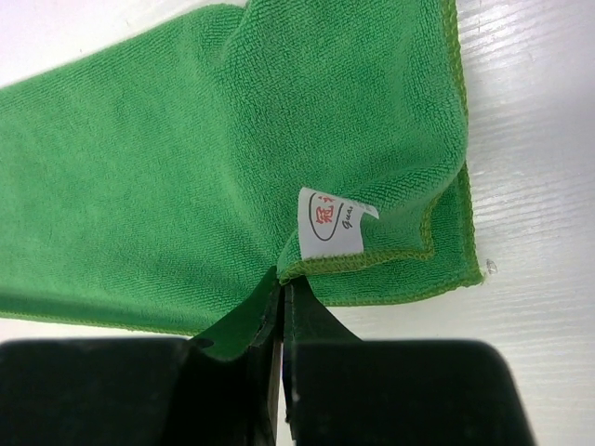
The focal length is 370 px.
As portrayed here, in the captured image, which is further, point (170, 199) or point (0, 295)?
point (0, 295)

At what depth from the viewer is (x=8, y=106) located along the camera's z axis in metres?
0.199

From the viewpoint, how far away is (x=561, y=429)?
179 mm

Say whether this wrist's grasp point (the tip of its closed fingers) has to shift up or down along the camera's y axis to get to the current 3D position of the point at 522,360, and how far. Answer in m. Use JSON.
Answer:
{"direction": "down", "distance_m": 0.045}

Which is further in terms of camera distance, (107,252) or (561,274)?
(107,252)

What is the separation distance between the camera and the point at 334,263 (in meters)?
0.136

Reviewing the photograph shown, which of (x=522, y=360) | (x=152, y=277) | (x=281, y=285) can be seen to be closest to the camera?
(x=281, y=285)

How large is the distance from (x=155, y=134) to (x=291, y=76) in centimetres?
7.6

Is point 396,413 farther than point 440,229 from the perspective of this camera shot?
No

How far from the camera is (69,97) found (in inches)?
7.34

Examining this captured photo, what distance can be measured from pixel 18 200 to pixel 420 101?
0.774 feet

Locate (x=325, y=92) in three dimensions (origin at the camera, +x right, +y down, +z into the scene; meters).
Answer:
(0.011, -0.054, 0.149)

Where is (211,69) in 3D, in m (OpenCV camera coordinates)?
(-0.037, -0.067, 0.156)

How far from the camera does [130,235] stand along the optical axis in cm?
20.5

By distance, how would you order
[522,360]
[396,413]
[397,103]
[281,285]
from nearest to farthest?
1. [396,413]
2. [281,285]
3. [397,103]
4. [522,360]

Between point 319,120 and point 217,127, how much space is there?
0.154 feet

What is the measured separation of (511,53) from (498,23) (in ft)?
0.038

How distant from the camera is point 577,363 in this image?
0.166m

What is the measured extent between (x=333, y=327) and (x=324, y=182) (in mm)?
87

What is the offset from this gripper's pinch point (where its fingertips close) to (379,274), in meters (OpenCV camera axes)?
(0.041, 0.003, 0.016)

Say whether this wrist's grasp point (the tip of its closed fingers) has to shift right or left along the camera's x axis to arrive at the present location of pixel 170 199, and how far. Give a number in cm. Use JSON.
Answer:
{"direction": "left", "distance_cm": 6.2}

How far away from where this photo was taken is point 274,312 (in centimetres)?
9.5

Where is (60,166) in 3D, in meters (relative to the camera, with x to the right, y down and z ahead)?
(-0.134, -0.033, 0.205)

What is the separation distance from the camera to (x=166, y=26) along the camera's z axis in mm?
160

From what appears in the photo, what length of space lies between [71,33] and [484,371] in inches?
8.64

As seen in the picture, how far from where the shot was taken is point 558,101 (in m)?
0.134

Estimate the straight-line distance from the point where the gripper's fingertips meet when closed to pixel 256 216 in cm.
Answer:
3.5
